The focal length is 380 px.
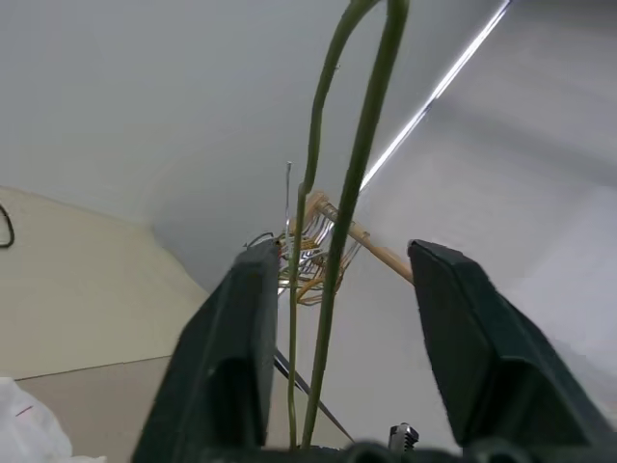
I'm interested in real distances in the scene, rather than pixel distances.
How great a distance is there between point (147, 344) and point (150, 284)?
201 mm

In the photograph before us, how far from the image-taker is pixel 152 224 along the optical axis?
0.864 metres

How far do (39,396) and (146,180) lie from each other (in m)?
0.532

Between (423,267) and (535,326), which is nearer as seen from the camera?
(535,326)

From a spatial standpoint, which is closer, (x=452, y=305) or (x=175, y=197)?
(x=452, y=305)

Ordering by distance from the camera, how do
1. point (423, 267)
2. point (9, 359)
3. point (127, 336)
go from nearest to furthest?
point (423, 267) → point (9, 359) → point (127, 336)

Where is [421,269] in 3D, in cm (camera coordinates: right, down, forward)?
(2.9, 0.9, 9.6)

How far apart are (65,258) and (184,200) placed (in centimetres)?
36.8

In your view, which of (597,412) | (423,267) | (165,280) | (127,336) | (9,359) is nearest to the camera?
(597,412)

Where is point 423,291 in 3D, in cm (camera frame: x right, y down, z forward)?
(2.8, 1.4, 9.3)

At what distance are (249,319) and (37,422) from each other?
0.326 m

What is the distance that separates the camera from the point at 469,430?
72 millimetres

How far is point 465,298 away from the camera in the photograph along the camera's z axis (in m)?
0.072

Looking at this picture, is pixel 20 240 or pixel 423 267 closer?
pixel 423 267

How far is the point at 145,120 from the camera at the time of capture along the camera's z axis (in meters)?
0.692

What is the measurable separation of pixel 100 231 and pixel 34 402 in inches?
19.12

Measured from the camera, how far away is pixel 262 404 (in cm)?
7.4

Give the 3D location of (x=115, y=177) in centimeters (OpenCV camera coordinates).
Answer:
(-36.5, -10.5, 71.4)

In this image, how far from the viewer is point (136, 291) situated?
0.612 m

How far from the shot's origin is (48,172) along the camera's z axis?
61.1cm

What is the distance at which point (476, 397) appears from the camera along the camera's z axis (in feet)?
0.225

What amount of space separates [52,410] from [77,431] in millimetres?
27

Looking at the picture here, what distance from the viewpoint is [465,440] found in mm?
72
